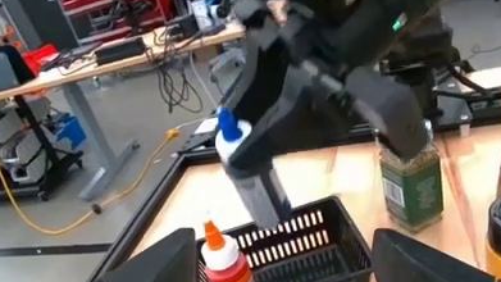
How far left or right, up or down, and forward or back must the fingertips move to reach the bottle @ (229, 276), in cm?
left 2.6, down 12.8 and forward 18.4
